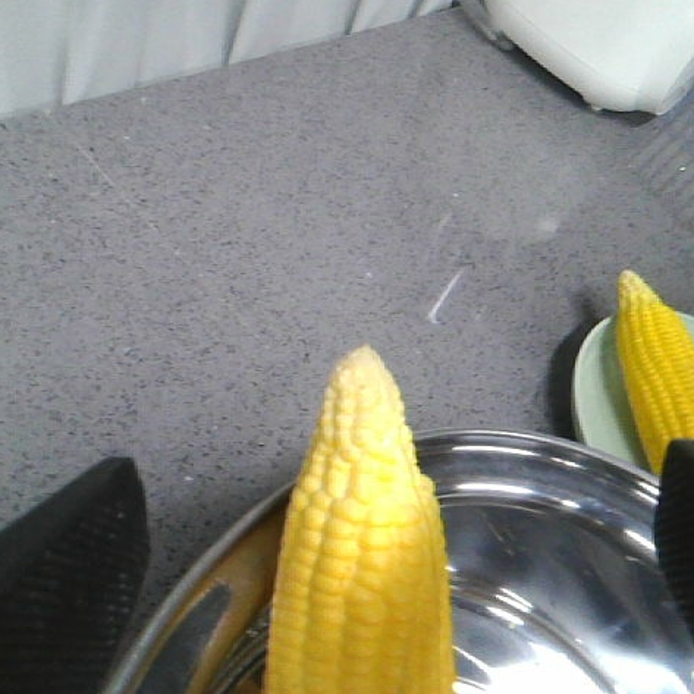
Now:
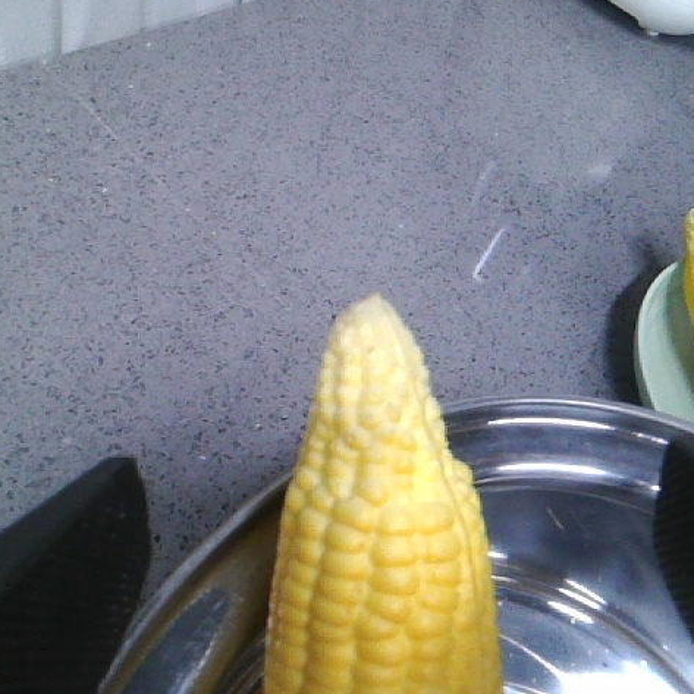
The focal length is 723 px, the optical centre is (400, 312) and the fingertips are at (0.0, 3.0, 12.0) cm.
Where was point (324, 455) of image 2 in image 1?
[324, 466]
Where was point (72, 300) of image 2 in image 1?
[72, 332]
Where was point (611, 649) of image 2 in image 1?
[537, 646]
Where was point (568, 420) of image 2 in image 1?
[511, 449]
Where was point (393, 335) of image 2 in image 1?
[379, 376]
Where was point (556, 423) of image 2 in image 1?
[501, 451]
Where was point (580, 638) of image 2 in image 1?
[510, 638]
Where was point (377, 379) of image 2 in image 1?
[367, 409]
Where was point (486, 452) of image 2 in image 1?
[442, 473]
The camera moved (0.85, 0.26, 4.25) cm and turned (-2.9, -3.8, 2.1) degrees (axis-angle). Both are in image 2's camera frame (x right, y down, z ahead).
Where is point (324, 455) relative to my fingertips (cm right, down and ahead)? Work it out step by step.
In image 1: (324, 466)
Lens distortion: small
With the camera's turn undone = (324, 466) rotated by (2.9, 3.8, -2.1) degrees = (378, 429)
Disparity in x = 378 - 324 = 54 px
Pixels from centre = 378 - 400 = -22 px
Depth = (focal length × move right - pixels from centre × move ahead) / disparity = (723 × 0.85 - (-22) × 4.25) / 54 = (614.55 - (-93.5)) / 54 = 708.05 / 54 = 13.1 cm
Right of the camera = (x - centre x) × depth / focal length = (324 - 400) × 13.1 / 723 = -1.4 cm
Down from the camera = (y - centre y) × depth / focal length = (455 - 312) × 13.1 / 723 = 2.6 cm
From the fingertips = (right, down, depth) - fingertips = (-1.4, 2.6, 13.1) - (0.0, 3.0, 12.0) = (-1.4, -0.4, 1.1) cm
Between the fingers? maybe
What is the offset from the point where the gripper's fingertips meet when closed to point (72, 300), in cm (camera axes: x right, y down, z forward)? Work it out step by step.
In image 1: (72, 332)
Lens distortion: small
With the camera's turn undone = (72, 332) rotated by (2.9, 3.8, -2.1) degrees = (129, 306)
Disparity in x = 129 - 72 = 57 px
Pixels from centre = 129 - 400 = -271 px
Depth = (focal length × move right - pixels from centre × move ahead) / disparity = (723 × 0.85 - (-271) × 4.25) / 57 = (614.55 - (-1151.75)) / 57 = 1766.3 / 57 = 31.0 cm
Right of the camera = (x - centre x) × depth / focal length = (72 - 400) × 31.0 / 723 = -14.1 cm
Down from the camera = (y - centre y) × depth / focal length = (300 - 312) × 31.0 / 723 = -0.5 cm
From the fingertips = (right, down, depth) - fingertips = (-14.1, -0.5, 31.0) - (0.0, 3.0, 12.0) = (-14.1, -3.5, 19.0) cm
Between the fingers? no
